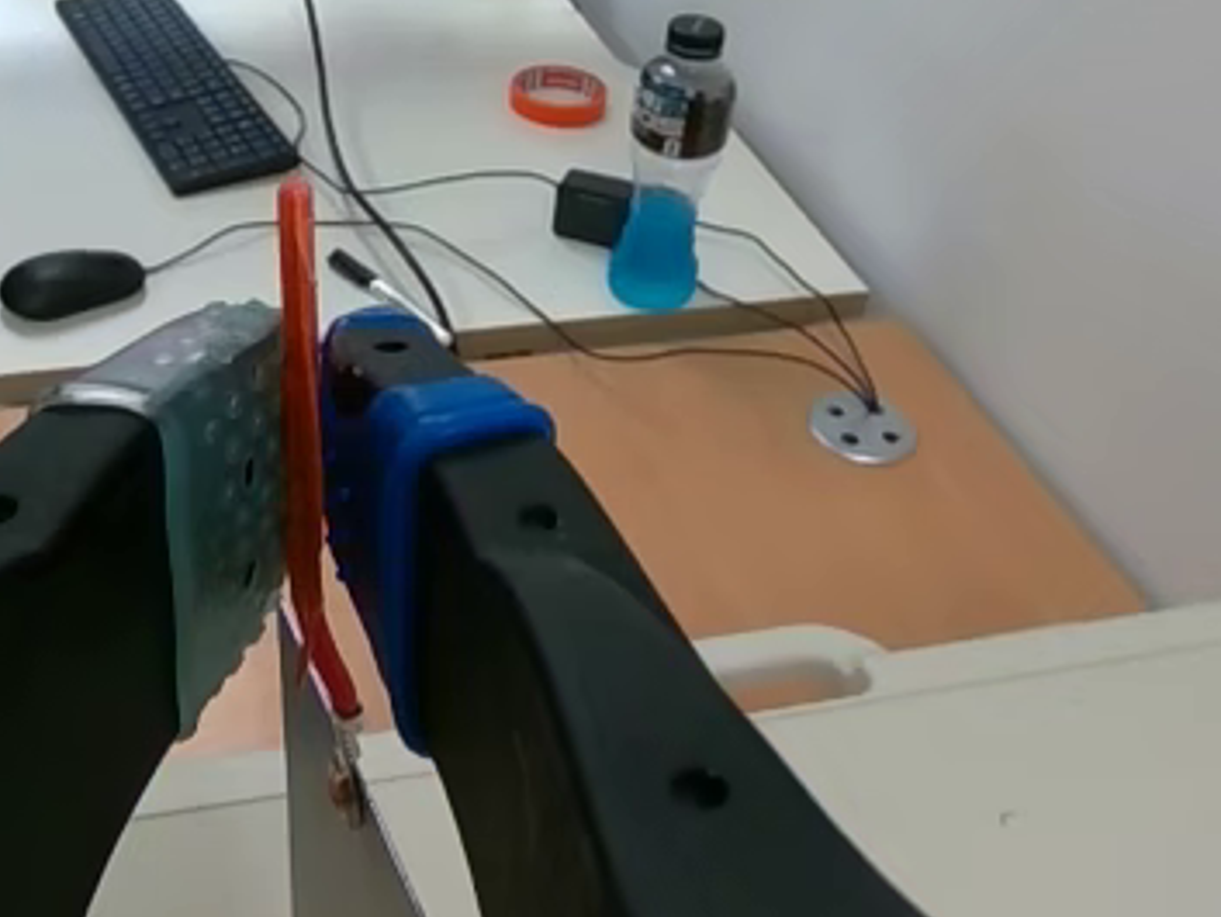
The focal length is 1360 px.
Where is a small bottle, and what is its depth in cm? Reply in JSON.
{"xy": [683, 112], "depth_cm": 92.0}
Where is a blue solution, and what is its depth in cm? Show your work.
Position in the image: (652, 264)
Edges: (653, 188), (653, 309)
Apparent span = 309 − 188 = 121 px
True span ≈ 9.2 cm
Distance from the camera = focal length × true span / apparent span = 1360 × 9.2 / 121 = 103.4 cm
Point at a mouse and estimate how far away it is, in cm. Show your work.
Position in the image: (77, 282)
Edges: (1, 300), (138, 265)
Apparent span = √((138 − 1)² + (300 − 265)²) = 141 px
True span ≈ 10.1 cm
Distance from the camera = focal length × true span / apparent span = 1360 × 10.1 / 141 = 97.4 cm
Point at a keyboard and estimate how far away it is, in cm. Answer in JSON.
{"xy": [191, 112], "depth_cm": 118.3}
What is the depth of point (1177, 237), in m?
0.779
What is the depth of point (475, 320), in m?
0.992
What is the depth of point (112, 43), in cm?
128.1
